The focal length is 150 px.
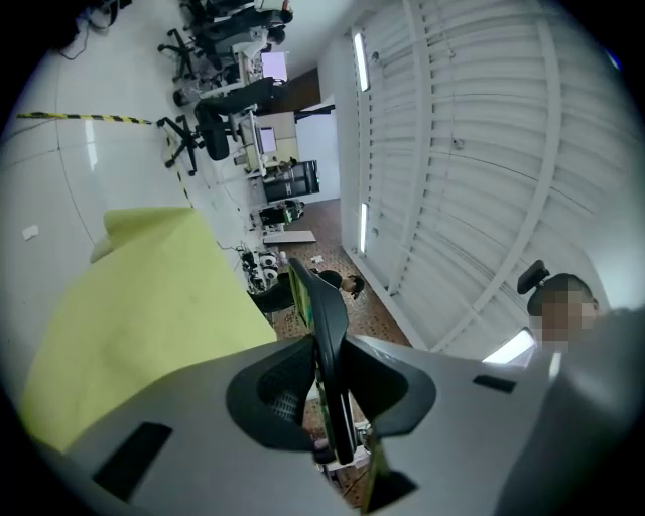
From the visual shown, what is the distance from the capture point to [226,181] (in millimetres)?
1815

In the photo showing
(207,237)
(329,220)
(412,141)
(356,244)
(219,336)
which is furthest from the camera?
(329,220)

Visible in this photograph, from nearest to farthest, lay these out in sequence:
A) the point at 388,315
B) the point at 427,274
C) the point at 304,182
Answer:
the point at 427,274, the point at 388,315, the point at 304,182

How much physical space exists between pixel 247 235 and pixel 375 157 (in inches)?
124.42

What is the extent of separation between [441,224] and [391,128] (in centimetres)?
186.7

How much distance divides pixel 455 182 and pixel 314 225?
5304 millimetres

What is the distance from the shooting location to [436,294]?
2149 millimetres

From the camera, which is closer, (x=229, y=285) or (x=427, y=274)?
(x=229, y=285)

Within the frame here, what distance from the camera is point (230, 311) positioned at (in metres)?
0.33

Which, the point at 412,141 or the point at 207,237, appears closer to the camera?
the point at 207,237

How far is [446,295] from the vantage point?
1.95 m

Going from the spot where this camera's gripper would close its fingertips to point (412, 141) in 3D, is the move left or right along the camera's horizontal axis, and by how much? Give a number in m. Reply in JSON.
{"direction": "right", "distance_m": 1.319}

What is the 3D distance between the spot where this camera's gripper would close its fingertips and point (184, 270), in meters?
0.26

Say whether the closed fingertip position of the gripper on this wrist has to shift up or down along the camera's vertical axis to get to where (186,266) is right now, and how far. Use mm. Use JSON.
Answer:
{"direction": "up", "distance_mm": 39}

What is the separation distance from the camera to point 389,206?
2.83 m

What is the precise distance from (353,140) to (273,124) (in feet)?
9.76

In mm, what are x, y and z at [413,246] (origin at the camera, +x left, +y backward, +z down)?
(-1563, -2479, -212)

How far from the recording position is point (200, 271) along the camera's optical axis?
0.25 m

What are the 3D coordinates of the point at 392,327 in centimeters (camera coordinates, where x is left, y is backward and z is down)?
(-129.5, -266.0, 132.6)

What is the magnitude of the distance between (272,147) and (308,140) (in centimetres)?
546.6

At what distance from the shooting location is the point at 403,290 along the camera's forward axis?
3.02m

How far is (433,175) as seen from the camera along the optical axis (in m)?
1.69

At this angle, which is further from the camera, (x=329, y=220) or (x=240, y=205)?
(x=329, y=220)

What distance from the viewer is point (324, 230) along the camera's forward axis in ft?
19.34

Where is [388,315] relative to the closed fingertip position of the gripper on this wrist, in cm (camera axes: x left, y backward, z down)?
(-127.4, -275.3, 111.8)

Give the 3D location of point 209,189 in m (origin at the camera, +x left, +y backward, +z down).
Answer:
(1.476, -1.574, -0.872)

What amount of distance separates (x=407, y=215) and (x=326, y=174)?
6763 millimetres
